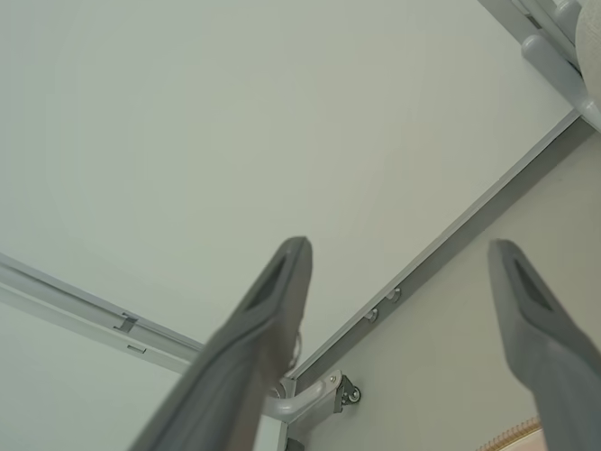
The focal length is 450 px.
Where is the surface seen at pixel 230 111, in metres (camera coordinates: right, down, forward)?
(-0.118, -0.195, 0.783)

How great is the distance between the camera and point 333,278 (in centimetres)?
97.2

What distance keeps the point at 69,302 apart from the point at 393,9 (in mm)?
877

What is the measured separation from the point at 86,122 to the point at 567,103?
0.831 metres

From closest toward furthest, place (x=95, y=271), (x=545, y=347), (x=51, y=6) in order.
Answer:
(x=545, y=347) < (x=51, y=6) < (x=95, y=271)

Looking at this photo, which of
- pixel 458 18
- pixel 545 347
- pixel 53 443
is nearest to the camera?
pixel 545 347

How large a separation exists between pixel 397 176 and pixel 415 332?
0.340m

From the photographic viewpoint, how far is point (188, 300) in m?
1.046

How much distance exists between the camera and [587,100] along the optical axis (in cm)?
65.8

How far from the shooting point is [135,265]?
100.0 centimetres

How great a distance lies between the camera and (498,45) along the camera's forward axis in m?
0.661

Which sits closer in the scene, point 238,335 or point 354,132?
point 238,335

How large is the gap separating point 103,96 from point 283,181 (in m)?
0.327

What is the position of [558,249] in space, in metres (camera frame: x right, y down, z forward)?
(0.424, 0.041, 0.672)

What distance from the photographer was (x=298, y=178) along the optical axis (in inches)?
33.15

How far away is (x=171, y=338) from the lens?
109.4cm

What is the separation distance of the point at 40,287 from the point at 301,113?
0.671 meters

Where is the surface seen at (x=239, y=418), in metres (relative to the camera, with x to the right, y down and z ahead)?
(-0.010, 0.032, 0.076)

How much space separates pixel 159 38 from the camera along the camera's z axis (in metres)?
0.730

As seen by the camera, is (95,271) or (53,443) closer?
(53,443)

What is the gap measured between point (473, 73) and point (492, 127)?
0.106 meters

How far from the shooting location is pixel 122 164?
864 mm

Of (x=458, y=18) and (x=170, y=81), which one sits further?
(x=170, y=81)
